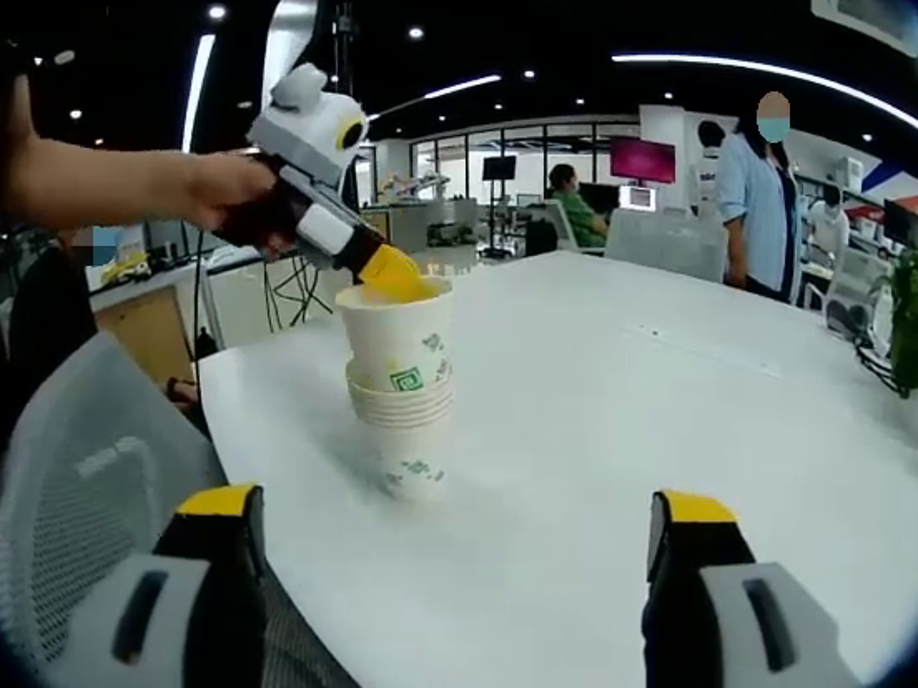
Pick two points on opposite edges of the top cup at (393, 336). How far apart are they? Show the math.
True size ≈ 5.9 cm
Opposite edges: (349, 342), (450, 330)
Size in the image = √((450 - 349)² + (342 - 330)²) = 102 px
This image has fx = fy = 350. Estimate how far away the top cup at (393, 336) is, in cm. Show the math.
Depth = focal length × true size / size in the image = 350 × 5.9 / 102 = 20.2 cm
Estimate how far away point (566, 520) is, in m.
0.22
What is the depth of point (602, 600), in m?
0.15
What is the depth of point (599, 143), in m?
4.41
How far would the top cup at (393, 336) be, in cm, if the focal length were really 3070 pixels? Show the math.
Depth = focal length × true size / size in the image = 3070 × 5.9 / 102 = 177.6 cm
